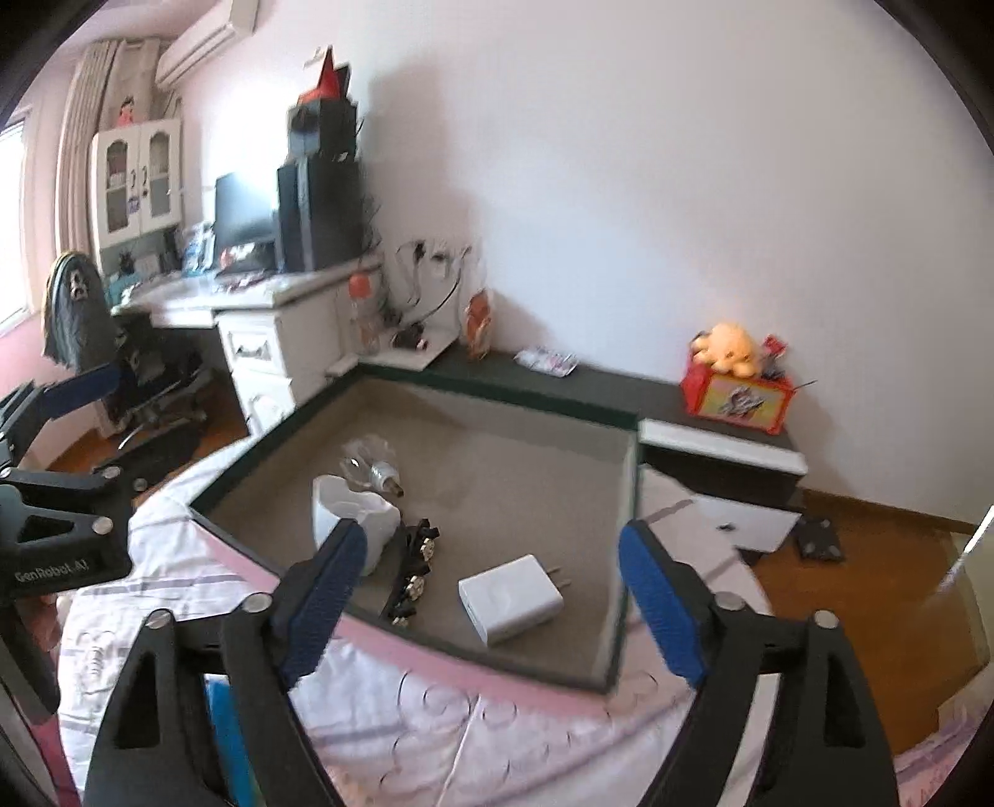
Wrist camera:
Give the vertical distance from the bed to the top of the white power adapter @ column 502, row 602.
Measured up from the bed, the highest point of the white power adapter @ column 502, row 602 is at 2.4 cm.
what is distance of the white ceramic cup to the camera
From the viewpoint of this photo, the white ceramic cup is 22.1 cm away.
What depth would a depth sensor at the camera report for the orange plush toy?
The orange plush toy lies at roughly 88.9 cm from the camera.
